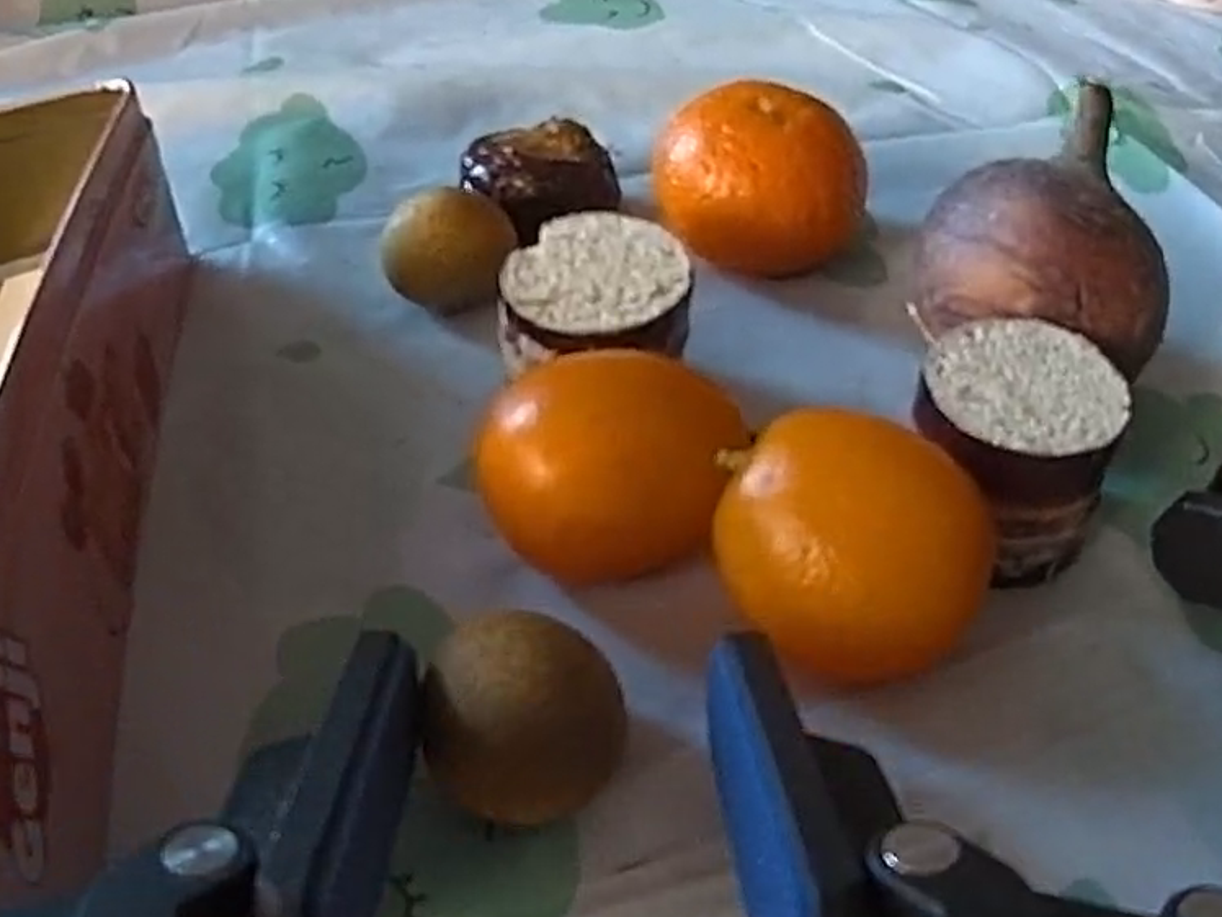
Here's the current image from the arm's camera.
Not the length, the width: how wide is the small round brown fruit at [520, 688] in meters?
Answer: 0.023 m.
Guess how far the small round brown fruit at [520, 688] is from the lens. Give it in meters.
Answer: 0.107 m.
